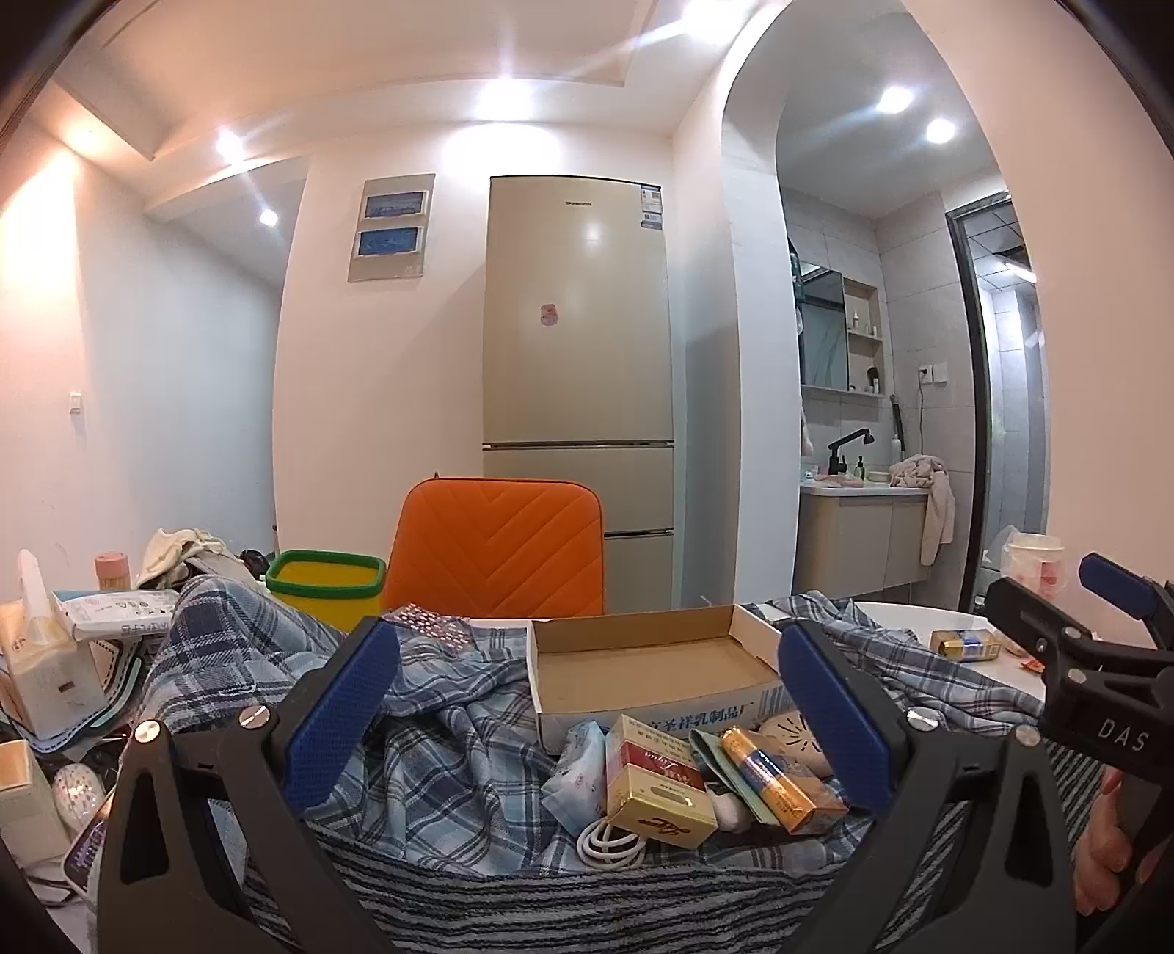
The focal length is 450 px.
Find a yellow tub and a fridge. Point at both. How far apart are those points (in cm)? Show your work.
Yellow tub: pixel (336, 588), depth ≈ 40.0 cm
Fridge: pixel (577, 279), depth ≈ 113.5 cm
Difference across the image ≈ 70.9 cm
Depth difference = 113.5 - 40.0 = 73.5 cm
Distance = √(difference across the image² + depth difference²) = √(70.9² + 73.5²) = 102.1 cm
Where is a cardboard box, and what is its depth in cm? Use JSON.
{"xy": [658, 796], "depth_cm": 18.6}
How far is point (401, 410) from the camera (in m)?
1.559
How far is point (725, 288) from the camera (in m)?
1.359
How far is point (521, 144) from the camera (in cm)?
151.0
